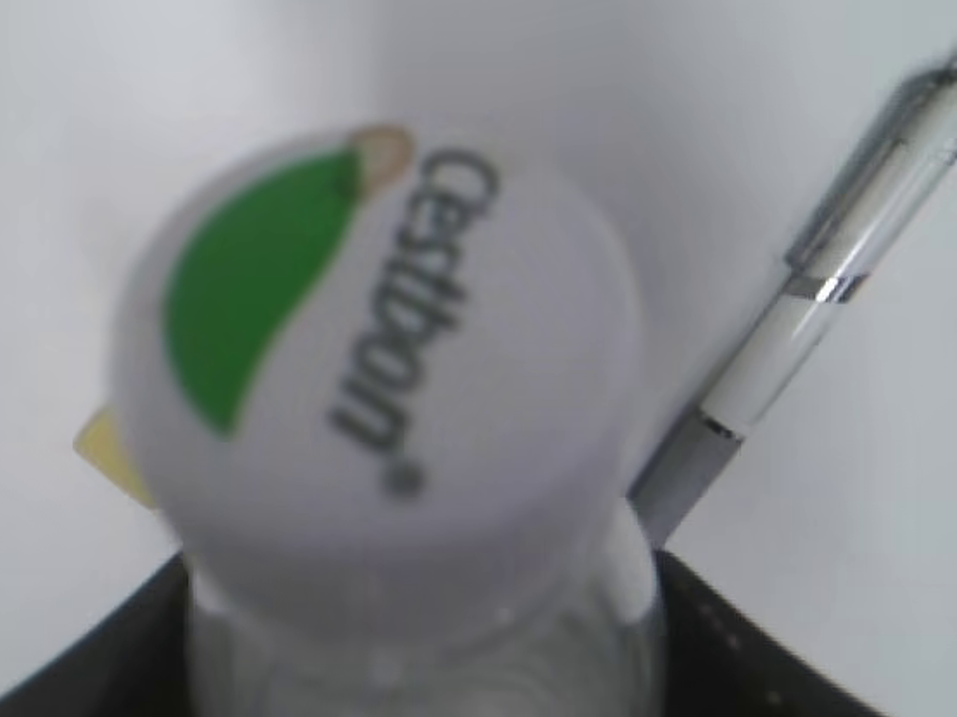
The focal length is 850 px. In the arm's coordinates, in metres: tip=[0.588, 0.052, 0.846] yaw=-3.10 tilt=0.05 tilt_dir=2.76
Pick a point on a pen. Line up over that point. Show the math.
Pen: at (897, 164)
Where the gripper would land: (402, 421)
Gap right in the picture ≈ 0.091 m
Gap up in the picture ≈ 0.053 m
Picture right, in the arm's axes = (cos(yaw), sin(yaw)) = (cos(-3.10), sin(-3.10)) = (-0.999, -0.042)
Picture up, in the arm's axes = (-sin(yaw), cos(yaw)) = (0.042, -0.999)
Move = gap right × picture right + gap up × picture up = 0.091 × (-0.999, -0.042) + 0.053 × (0.042, -0.999) = (-0.089, -0.057) m
New position = tip + move = (0.588, 0.052) + (-0.089, -0.057) = (0.499, -0.005) m
Distance to move = √((-0.089)² + (-0.057)²) = 0.106 m
Lined up already (within 0.02 m)? 0.106 ≥ 0.02, so no
